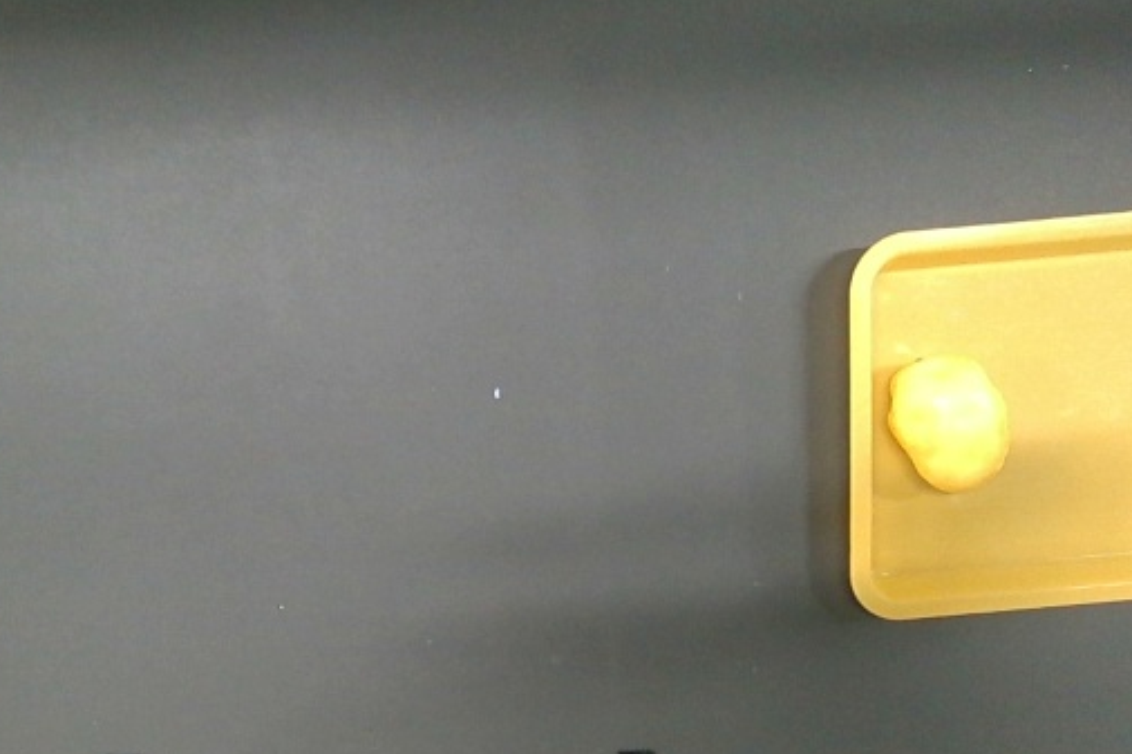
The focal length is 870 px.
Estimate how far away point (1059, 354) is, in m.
0.598
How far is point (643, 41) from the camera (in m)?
0.564
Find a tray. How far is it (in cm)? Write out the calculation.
Pixel: (1041, 300)
Edge pixels: (998, 224), (998, 609)
Apparent span = 609 − 224 = 385 px
Actual span ≈ 26.5 cm
Depth = focal length × actual span ÷ apparent span = 870 × 26.5 ÷ 385 = 59.9 cm
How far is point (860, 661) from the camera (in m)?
0.642
